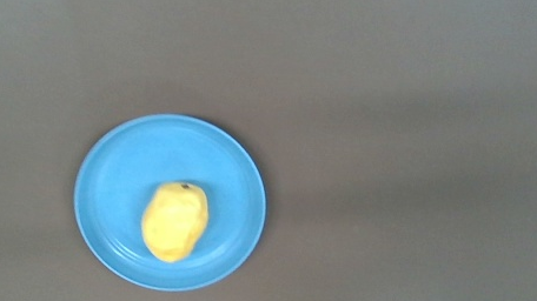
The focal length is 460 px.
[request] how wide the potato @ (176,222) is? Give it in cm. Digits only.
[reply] 6.3
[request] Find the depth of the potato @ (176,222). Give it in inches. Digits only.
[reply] 18.0
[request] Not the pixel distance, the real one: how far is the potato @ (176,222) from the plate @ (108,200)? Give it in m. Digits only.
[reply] 0.082
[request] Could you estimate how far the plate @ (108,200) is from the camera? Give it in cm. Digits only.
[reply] 48.7
